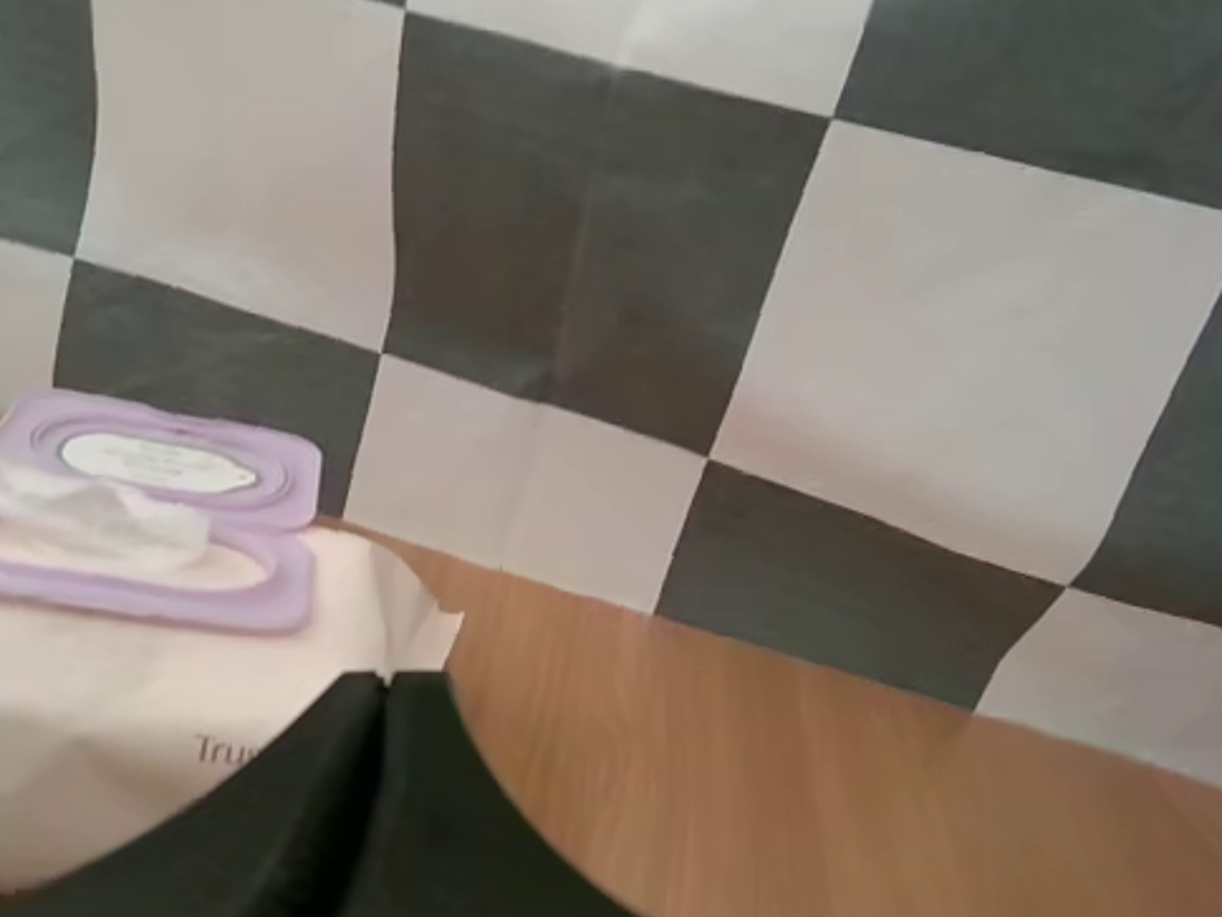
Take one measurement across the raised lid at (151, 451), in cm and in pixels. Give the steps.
Real span ≈ 11.1 cm
Edges: (5, 415), (316, 493)
Span in the image = sqrt((316 - 5)^2 + (493 - 415)^2) = 321 px
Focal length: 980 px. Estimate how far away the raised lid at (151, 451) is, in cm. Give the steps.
Depth = focal length * real span / span in the image = 980 * 11.1 / 321 = 33.9 cm
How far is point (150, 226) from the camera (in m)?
0.454
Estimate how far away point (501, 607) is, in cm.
44.4
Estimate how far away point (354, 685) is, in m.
0.111
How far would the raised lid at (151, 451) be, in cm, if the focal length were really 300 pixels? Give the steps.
Depth = focal length * real span / span in the image = 300 * 11.1 / 321 = 10.4 cm
